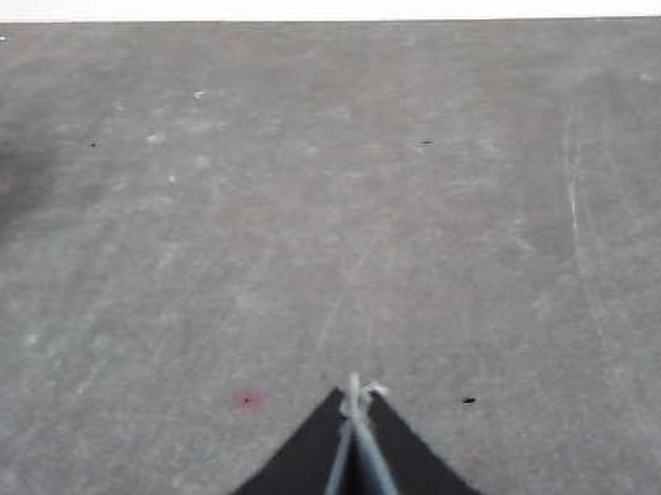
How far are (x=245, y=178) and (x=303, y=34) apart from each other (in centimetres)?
28.5

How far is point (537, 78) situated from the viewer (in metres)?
0.579

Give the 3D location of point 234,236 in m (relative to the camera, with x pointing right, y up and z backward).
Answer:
(-0.051, 0.006, -0.391)

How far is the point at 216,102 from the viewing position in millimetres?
548

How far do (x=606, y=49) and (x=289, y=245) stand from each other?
15.86 inches

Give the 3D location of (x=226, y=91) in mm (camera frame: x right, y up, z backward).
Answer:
(-80, 120, -566)

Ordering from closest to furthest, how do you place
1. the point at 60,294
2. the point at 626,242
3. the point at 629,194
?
the point at 60,294 < the point at 626,242 < the point at 629,194

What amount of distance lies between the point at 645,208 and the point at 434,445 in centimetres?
21.8

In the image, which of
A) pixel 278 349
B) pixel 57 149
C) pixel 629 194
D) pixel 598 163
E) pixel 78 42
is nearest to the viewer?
pixel 278 349

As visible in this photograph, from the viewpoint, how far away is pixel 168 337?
0.323 m

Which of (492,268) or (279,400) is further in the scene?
(492,268)

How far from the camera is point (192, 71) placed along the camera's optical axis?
1.988 ft

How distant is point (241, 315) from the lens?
33.5cm

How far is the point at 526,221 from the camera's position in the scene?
0.397 meters

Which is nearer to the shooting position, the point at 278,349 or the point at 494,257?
the point at 278,349

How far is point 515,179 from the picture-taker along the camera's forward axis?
1.434 ft

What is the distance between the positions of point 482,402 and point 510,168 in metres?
0.206

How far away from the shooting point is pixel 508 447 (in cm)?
26.5

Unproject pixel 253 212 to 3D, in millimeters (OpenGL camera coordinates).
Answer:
(-43, 20, -412)

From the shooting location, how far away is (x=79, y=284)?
357 millimetres

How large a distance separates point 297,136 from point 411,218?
129 millimetres

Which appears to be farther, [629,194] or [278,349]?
[629,194]

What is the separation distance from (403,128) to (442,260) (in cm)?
16.5
